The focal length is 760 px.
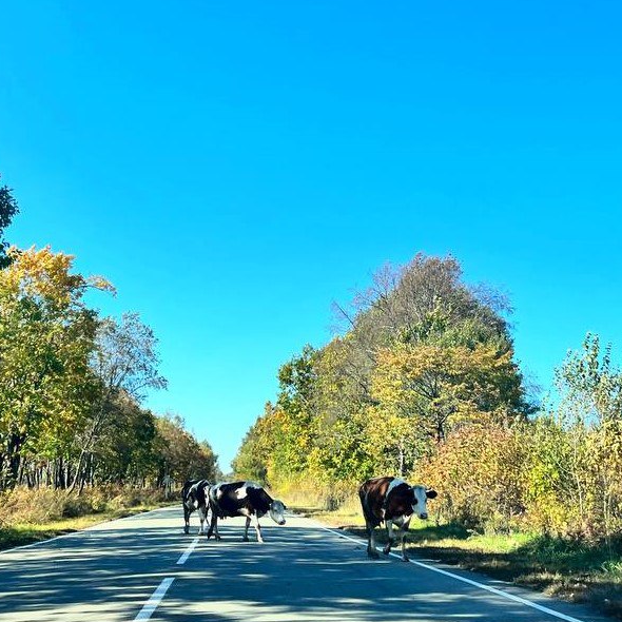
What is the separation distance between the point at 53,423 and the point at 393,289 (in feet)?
71.2

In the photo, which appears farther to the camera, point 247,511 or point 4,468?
point 4,468

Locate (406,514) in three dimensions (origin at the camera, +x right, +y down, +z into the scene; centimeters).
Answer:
(219, 467, 1729)

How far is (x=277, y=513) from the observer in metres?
23.4

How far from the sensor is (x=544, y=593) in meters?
10.9

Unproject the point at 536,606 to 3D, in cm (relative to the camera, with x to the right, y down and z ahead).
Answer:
(288, 378, 961)

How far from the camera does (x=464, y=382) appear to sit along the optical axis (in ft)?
103

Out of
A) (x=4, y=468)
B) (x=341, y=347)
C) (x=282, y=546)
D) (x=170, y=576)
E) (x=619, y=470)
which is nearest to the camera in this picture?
(x=170, y=576)

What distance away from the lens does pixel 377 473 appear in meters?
40.1

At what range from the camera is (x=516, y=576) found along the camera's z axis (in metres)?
12.8

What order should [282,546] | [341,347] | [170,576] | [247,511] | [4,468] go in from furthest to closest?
[341,347], [4,468], [247,511], [282,546], [170,576]

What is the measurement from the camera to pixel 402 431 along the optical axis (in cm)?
3141

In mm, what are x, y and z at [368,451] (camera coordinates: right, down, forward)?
(3045, 7452, 40037)

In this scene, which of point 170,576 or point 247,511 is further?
point 247,511

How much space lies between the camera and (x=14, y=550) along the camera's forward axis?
62.5 ft

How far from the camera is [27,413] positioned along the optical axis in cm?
3299

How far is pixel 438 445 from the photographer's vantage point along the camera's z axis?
1129 inches

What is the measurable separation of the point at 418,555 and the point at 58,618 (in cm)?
1068

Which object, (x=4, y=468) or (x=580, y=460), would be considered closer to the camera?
(x=580, y=460)

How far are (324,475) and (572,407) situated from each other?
32.9 m

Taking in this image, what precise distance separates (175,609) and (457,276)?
40359 mm

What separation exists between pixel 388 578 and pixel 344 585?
1366 millimetres

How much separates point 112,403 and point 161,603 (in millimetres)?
45390
